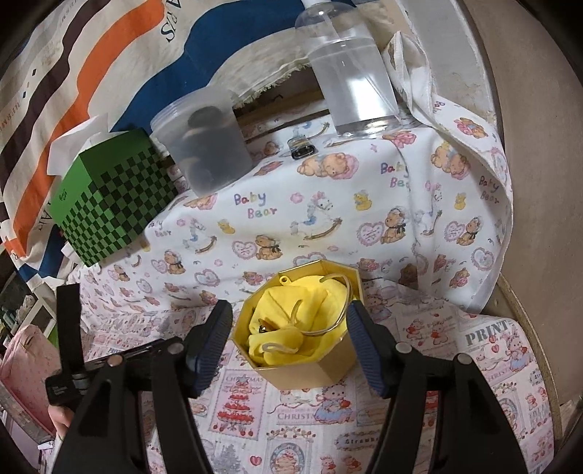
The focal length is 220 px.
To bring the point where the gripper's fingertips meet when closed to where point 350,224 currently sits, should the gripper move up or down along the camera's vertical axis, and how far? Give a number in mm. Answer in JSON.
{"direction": "up", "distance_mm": 55}

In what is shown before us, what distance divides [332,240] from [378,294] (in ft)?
0.256

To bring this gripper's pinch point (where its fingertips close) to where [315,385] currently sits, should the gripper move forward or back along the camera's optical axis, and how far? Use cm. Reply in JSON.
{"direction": "forward", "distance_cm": 2.0}

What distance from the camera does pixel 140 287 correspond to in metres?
0.301

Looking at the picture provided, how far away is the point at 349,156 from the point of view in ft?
0.532

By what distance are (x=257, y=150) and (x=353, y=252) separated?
17.6 centimetres

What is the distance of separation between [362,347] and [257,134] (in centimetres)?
26.9

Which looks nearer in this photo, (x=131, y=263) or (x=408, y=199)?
(x=408, y=199)

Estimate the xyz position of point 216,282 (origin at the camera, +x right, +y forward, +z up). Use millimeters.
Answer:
(-92, 269, -46)

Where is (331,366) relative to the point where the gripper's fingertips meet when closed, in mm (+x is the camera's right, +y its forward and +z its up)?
(28, 8, -47)

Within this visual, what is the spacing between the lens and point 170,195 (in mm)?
300

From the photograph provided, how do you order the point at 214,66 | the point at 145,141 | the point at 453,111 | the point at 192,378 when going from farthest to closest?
the point at 145,141 → the point at 214,66 → the point at 453,111 → the point at 192,378

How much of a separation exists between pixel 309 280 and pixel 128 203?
238mm

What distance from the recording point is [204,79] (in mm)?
200

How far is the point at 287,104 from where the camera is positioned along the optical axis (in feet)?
0.850

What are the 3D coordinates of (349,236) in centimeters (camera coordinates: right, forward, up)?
(5.5, 20.0, 0.9)

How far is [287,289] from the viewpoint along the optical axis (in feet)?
0.758

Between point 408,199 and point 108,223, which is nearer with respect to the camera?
point 408,199

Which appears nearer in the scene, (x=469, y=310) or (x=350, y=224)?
(x=350, y=224)

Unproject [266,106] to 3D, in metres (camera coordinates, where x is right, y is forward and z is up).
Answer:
(-0.035, 0.283, 0.206)

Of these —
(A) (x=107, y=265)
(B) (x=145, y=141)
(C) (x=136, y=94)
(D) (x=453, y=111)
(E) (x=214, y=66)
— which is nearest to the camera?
(D) (x=453, y=111)

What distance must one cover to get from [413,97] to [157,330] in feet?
1.447

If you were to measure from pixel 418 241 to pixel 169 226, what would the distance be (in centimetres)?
25.7

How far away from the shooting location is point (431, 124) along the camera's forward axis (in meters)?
0.137

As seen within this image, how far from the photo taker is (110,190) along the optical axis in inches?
7.64

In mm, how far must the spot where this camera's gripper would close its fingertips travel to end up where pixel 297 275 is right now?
109

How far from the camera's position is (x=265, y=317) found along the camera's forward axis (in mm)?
212
